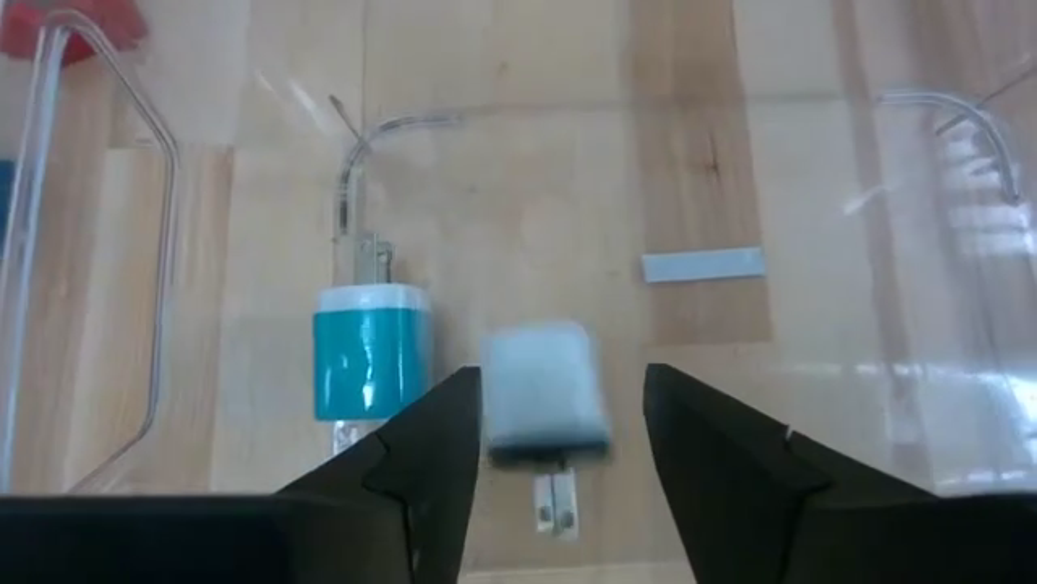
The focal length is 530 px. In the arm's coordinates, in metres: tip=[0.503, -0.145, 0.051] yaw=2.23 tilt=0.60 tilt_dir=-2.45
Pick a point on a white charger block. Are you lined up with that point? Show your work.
White charger block: at (545, 419)
Spot straight below the gripper: (564, 395)
Error right in the image ≈ -0.005 m
Error up in the image ≈ -0.006 m
Image right, in the arm's axes = (cos(yaw), sin(yaw)) = (cos(2.23), sin(2.23)) = (-0.612, 0.790)
Image up, in the arm's axes = (-sin(yaw), cos(yaw)) = (-0.790, -0.612)
Move = error right × image right + error up × image up = -0.005 × (-0.612, 0.790) + (-0.006) × (-0.790, -0.612) = (0.008, 0.000) m
Goal = tip + move = (0.503, -0.145) + (0.008, 0.000) = (0.511, -0.145) m
Distance to move = √(0.008² + 0.000²) = 0.008 m
Lined up (within 0.02 m)? 0.008 < 0.02, so yes
